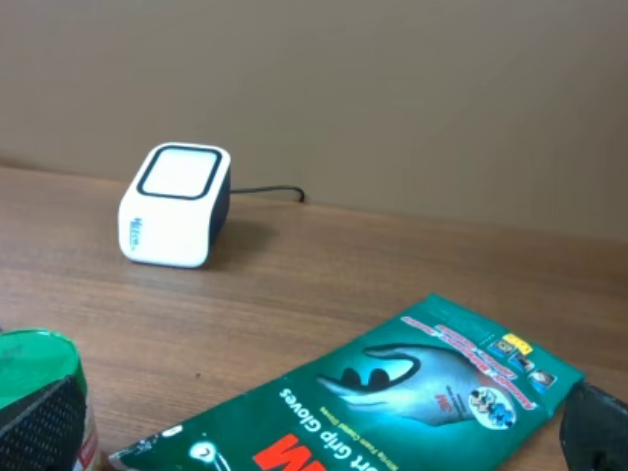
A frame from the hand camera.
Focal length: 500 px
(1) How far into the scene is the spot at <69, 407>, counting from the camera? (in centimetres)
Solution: The spot at <69, 407> sits about 9.1 centimetres away.
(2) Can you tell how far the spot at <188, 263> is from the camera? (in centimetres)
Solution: It's 48.1 centimetres away.
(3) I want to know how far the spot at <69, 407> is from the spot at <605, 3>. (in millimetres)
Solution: My estimate is 580 millimetres.
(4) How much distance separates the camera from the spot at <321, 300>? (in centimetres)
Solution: Somewhere near 45.2 centimetres.
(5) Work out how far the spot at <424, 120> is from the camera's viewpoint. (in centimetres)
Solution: It's about 57.0 centimetres away.
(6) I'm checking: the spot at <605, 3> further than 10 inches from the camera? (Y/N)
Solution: Y
